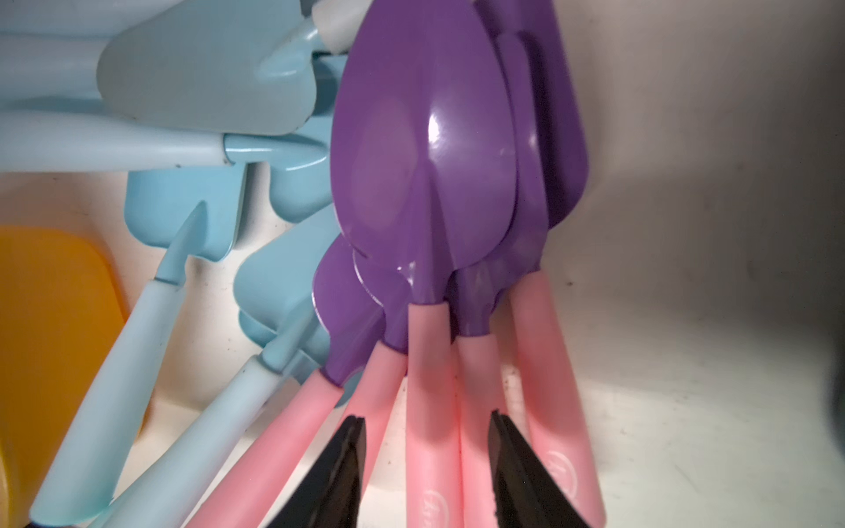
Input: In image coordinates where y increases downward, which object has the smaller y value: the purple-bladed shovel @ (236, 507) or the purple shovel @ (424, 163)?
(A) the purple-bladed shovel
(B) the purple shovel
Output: B
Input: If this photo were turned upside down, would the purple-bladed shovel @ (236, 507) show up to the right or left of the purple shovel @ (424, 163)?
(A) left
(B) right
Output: B
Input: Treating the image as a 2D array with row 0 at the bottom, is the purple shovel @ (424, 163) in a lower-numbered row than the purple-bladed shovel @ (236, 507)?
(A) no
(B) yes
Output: A
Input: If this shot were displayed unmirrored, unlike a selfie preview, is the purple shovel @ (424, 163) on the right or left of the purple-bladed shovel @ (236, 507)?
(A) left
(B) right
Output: B
